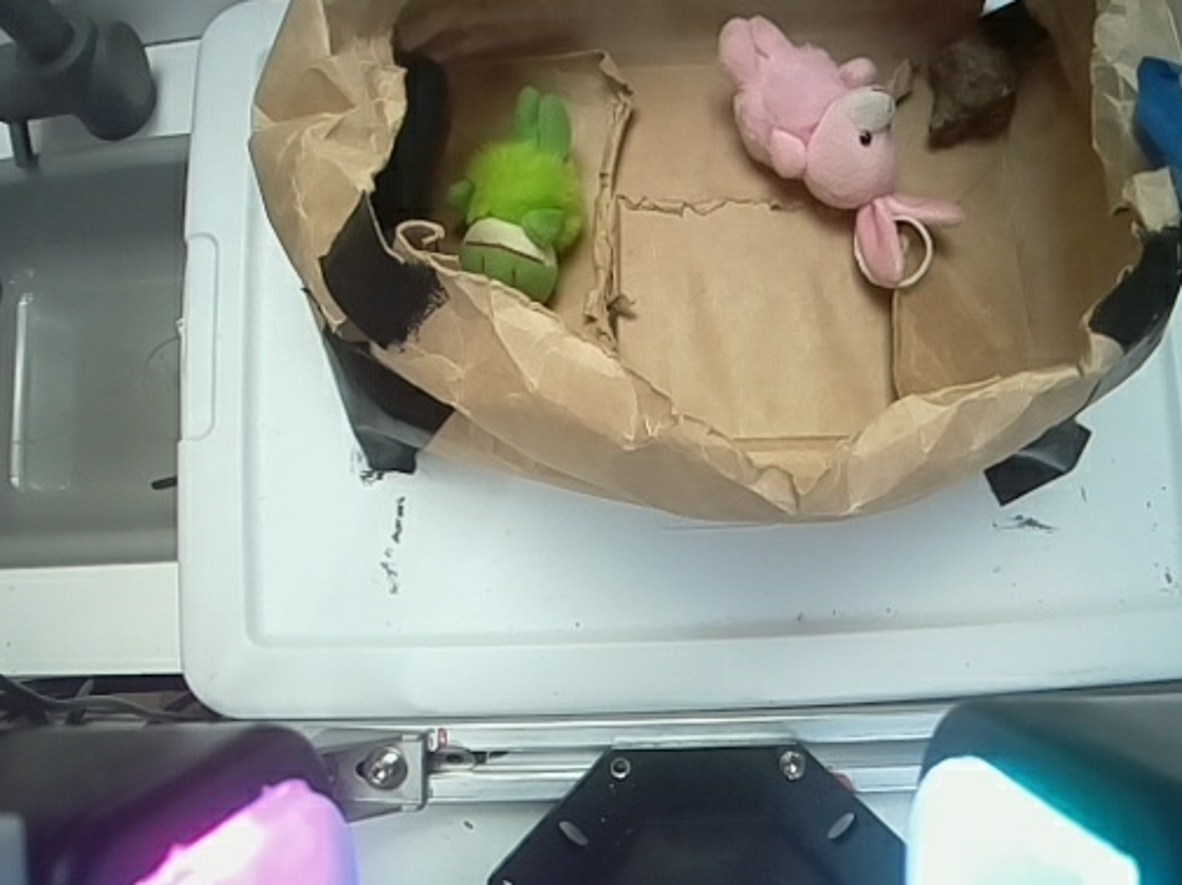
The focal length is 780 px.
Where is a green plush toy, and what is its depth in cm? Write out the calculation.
Location: (518, 197)
Edges: (469, 164), (582, 216)
Size in pixels = √((582 - 469)² + (216 - 164)²) = 124 px
True size ≈ 4.3 cm
Depth = focal length × true size / size in pixels = 780 × 4.3 / 124 = 27.0 cm
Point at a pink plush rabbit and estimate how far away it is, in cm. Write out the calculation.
Location: (811, 113)
Edges: (729, 21), (928, 232)
Size in pixels = √((928 - 729)² + (232 - 21)²) = 290 px
True size ≈ 10.2 cm
Depth = focal length × true size / size in pixels = 780 × 10.2 / 290 = 27.4 cm
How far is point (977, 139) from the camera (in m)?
0.291
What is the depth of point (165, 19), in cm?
31.0
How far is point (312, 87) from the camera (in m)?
0.197
